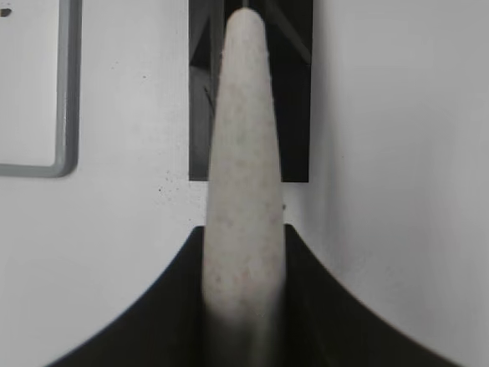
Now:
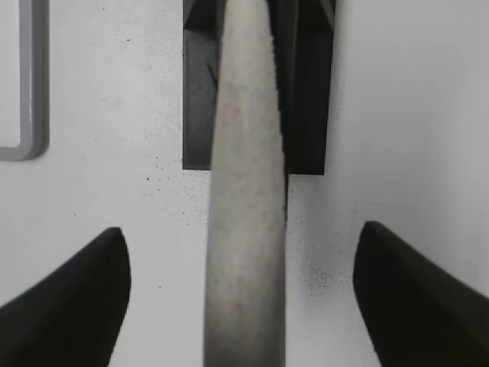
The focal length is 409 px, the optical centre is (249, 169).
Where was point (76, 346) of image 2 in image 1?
on the gripper
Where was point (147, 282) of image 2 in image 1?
hidden
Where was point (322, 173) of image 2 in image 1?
[307, 181]
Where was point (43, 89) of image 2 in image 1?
[74, 117]
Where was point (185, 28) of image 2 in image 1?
[191, 65]
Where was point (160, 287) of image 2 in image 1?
hidden
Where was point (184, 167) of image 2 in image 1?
[190, 179]
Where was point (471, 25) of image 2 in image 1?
[424, 55]
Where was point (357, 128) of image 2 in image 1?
[335, 142]
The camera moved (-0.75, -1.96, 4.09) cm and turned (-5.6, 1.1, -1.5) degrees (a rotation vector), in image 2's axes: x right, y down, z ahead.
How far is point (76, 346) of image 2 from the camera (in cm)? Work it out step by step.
Match in image 1: it moves with the camera, so can't triangulate
Depth by eye ~ 8.6 cm
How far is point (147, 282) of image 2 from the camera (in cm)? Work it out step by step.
Match in image 1: hidden, so can't triangulate
Depth by eye ~ 24.4 cm
